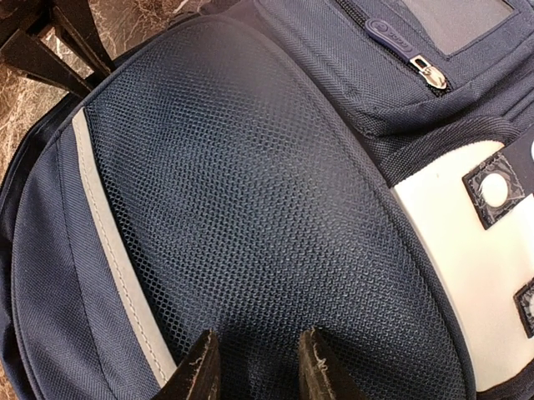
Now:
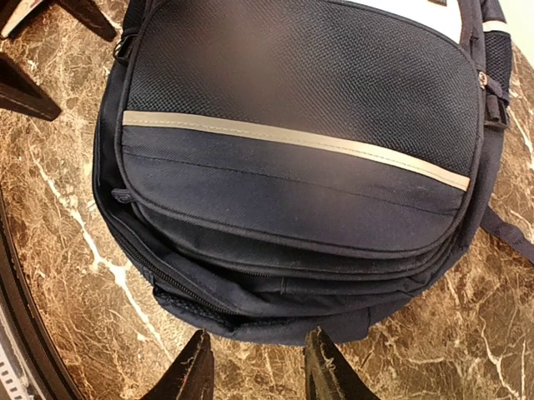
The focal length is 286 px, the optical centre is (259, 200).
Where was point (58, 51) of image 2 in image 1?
[12, 113]
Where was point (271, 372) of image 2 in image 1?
out of view
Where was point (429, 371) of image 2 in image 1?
out of view
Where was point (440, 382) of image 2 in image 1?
out of view
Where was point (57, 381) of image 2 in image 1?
out of view
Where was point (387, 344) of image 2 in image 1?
out of view
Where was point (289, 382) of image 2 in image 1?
out of view
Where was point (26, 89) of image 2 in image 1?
moved
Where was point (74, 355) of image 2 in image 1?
out of view
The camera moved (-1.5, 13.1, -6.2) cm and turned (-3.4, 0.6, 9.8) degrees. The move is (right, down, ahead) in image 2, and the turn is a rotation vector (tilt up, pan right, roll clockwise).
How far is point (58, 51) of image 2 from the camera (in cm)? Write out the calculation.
Same point in image 1: (12, 113)
Lens distortion: too large to triangulate
Depth ≈ 26.3 cm
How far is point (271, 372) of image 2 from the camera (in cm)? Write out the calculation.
Same point in image 1: out of view, so can't triangulate
Depth ≈ 20.7 cm
